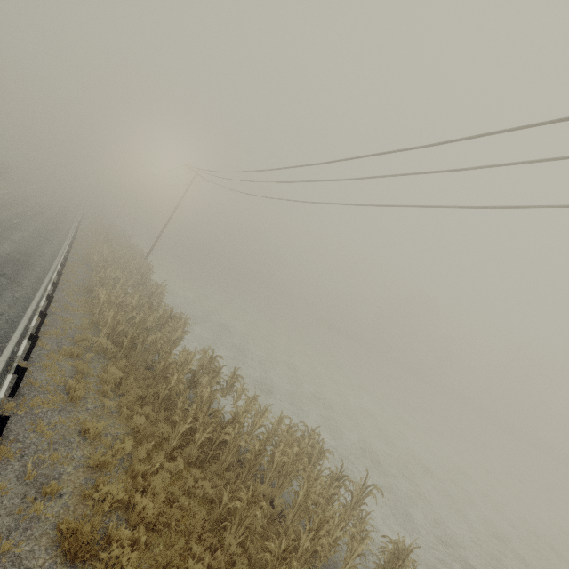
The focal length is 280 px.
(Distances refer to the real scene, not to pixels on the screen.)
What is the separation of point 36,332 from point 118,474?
7.24 m

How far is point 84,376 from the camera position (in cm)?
996

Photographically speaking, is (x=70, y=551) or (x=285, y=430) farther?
(x=285, y=430)

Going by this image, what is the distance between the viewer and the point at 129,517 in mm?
6426

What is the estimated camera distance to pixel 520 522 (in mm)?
17375

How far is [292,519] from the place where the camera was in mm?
8383

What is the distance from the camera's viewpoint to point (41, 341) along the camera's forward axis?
35.2ft

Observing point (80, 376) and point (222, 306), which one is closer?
point (80, 376)

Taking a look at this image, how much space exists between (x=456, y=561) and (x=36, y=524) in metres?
14.1

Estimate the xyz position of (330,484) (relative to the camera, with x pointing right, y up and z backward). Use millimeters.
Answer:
(1557, -6785, -9672)

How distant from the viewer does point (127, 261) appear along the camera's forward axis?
2389 cm

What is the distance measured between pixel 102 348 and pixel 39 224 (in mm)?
22912

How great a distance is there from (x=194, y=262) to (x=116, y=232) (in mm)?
28462

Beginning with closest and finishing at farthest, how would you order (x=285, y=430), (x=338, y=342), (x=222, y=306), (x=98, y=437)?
(x=98, y=437) < (x=285, y=430) < (x=222, y=306) < (x=338, y=342)

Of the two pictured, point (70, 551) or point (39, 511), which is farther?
point (39, 511)

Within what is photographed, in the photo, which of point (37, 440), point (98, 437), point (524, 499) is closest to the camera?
point (37, 440)

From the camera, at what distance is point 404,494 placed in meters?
13.8
